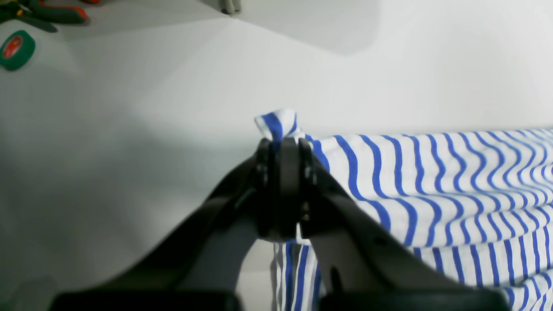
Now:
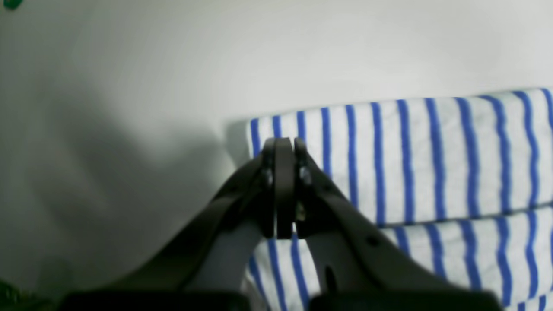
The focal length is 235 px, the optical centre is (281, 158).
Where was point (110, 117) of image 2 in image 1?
[122, 209]
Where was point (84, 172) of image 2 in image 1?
[73, 266]
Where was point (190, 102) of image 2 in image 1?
hidden
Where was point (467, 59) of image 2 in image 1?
[441, 202]
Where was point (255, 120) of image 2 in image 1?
hidden
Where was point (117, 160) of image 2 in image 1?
[121, 256]
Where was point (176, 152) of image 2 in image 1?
hidden
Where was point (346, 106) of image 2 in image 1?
hidden
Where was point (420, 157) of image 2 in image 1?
hidden
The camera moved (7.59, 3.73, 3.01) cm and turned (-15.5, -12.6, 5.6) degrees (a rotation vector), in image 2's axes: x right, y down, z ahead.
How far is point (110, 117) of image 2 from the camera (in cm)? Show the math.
Same point in image 1: (122, 209)
Lens distortion: small
With the camera's turn undone = (122, 209) rotated by (15.5, 12.6, -5.6) degrees = (193, 153)
Parallax in x = 193 - 110 = 83 px
Pixels from centre = 193 - 281 = -88 px
Depth = (focal length · move right - pixels from centre · move ahead) / parallax = (235 · 7.59 - (-88) · 3.01) / 83 = (1783.65 - (-264.88)) / 83 = 2048.53 / 83 = 24.7 cm
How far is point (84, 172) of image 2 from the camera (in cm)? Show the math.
Same point in image 1: (73, 266)
Lens distortion: small
With the camera's turn undone = (73, 266) rotated by (15.5, 12.6, -5.6) degrees = (169, 200)
Parallax in x = 169 - 84 = 85 px
Pixels from centre = 169 - 281 = -112 px
Depth = (focal length · move right - pixels from centre · move ahead) / parallax = (235 · 7.59 - (-112) · 3.01) / 85 = (1783.65 - (-337.12)) / 85 = 2120.77 / 85 = 25.0 cm
